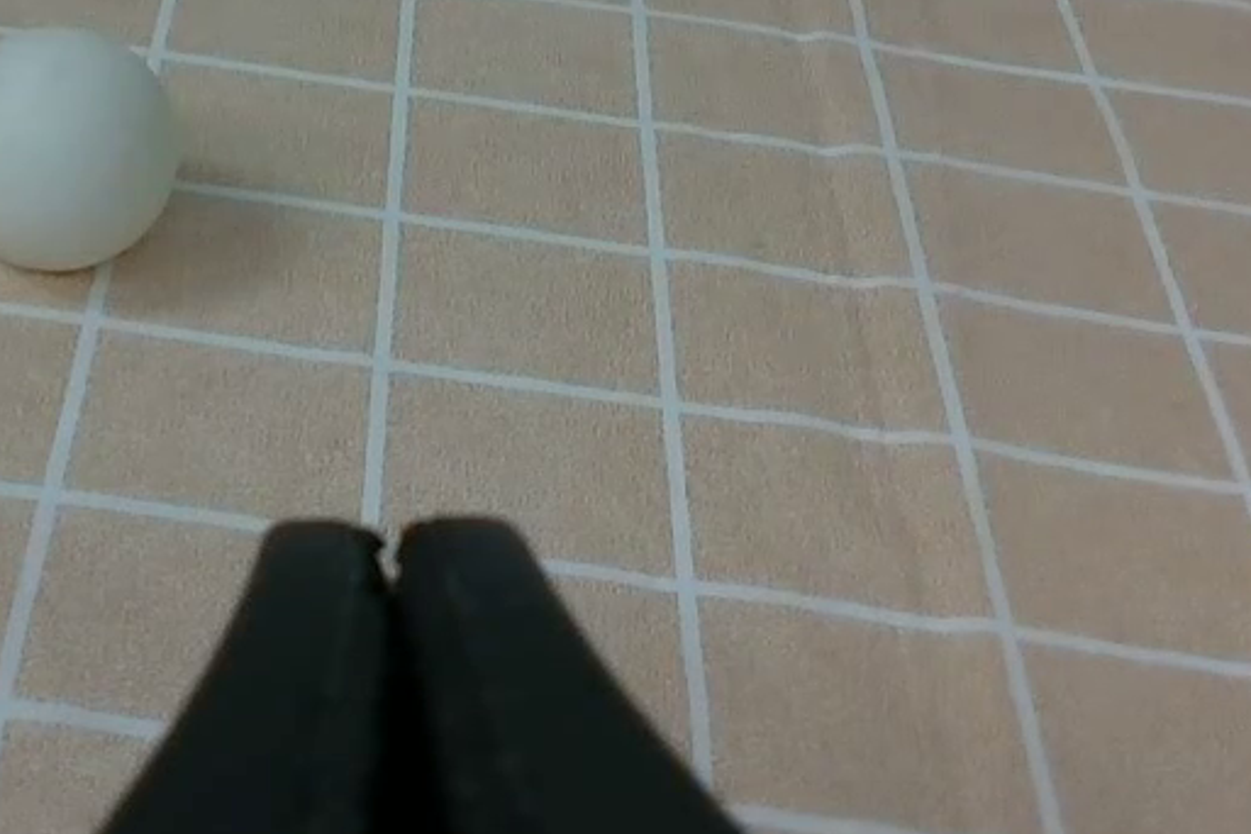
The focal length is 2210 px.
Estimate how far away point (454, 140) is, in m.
0.413
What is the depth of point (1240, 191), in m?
0.432
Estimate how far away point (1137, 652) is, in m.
0.330
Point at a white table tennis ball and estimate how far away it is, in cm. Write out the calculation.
Location: (59, 140)
Endpoints: (57, 30), (57, 269)
Size in pixels = 269 - 30 = 239 px
Real size ≈ 3.8 cm
Distance = focal length × real size / size in pixels = 2210 × 3.8 / 239 = 35.1 cm
